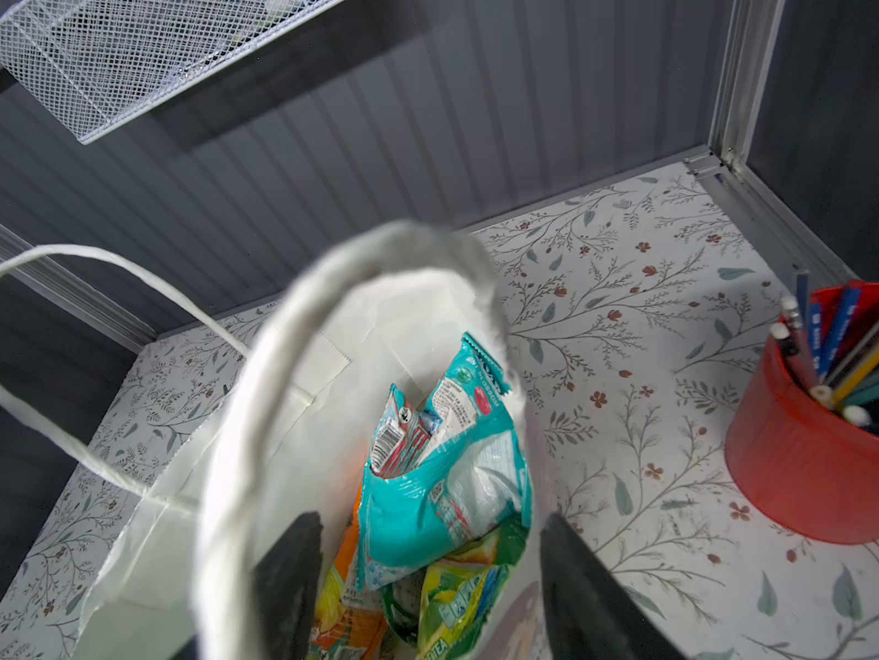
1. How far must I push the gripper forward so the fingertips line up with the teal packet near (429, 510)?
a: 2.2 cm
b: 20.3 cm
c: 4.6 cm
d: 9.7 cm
d
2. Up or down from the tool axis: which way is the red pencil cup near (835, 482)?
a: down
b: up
a
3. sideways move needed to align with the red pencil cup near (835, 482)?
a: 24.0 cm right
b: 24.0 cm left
a
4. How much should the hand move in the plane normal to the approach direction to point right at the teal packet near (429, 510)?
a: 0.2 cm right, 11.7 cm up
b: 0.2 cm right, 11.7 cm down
b
